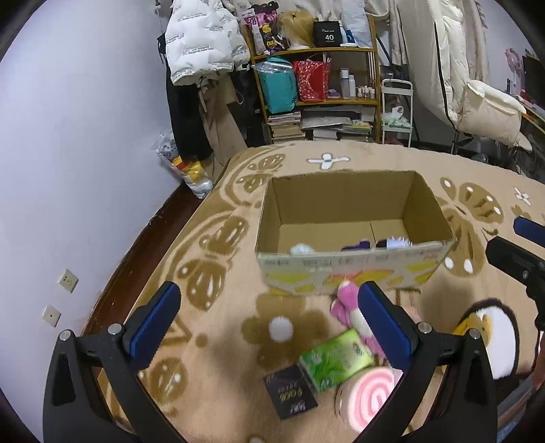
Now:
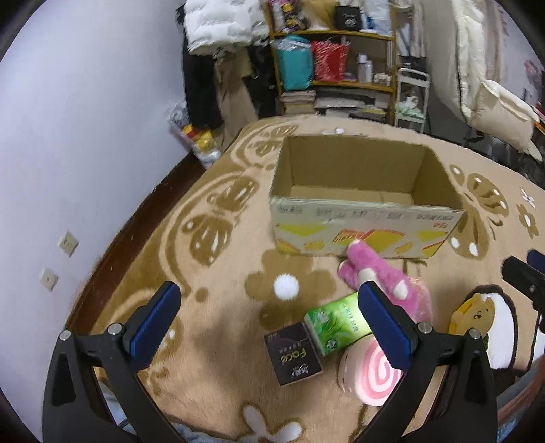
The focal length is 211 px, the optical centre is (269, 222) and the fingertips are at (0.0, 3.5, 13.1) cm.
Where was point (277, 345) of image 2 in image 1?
[275, 386]
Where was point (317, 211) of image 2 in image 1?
[303, 262]
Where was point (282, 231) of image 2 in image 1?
[272, 280]
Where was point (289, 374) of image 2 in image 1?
[287, 410]
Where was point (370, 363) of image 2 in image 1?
[362, 398]
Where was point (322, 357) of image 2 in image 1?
[318, 394]
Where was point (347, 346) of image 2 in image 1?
[341, 382]
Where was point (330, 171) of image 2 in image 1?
[318, 208]
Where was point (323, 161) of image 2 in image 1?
[309, 199]
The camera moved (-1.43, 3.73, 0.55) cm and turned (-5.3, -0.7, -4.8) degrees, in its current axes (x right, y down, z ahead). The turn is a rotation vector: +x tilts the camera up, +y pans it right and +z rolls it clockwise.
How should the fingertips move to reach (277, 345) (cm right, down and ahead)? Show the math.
In image 1: (275, 386)
Lens distortion: too large to triangulate
Depth ≈ 20.0 cm
Right of the camera ≈ 0.8 cm
Down from the camera ≈ 13.4 cm
Offset = (right, down, depth) − fingertips = (0.8, 13.4, 20.0) − (0.0, 3.5, 13.1) = (0.8, 9.9, 6.9) cm
Between the fingers? no
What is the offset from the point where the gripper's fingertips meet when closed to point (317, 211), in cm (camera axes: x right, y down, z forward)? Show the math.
In image 1: (303, 262)
Lens distortion: small
With the camera's turn undone = (303, 262) rotated by (5.3, 0.7, 4.8) degrees = (303, 245)
Shift in y = 245 − 211 = 34 px
Pixels from centre = 245 − 222 = 23 px
Depth = (focal length × move down − pixels from centre × move ahead) / shift = (211 × 3.73 − 23 × 0.55) / 34 = (787.03 − 12.65) / 34 = 774.38 / 34 = 22.8 cm
Right of the camera = (x − centre x) × depth / focal length = (317 − 269) × 22.8 / 211 = 5.2 cm
Down from the camera = (y − centre y) × depth / focal length = (211 − 222) × 22.8 / 211 = -1.2 cm
Offset = (right, down, depth) − fingertips = (5.2, -1.2, 22.8) − (0.0, 3.5, 13.1) = (5.2, -4.7, 9.7) cm
Between the fingers? no
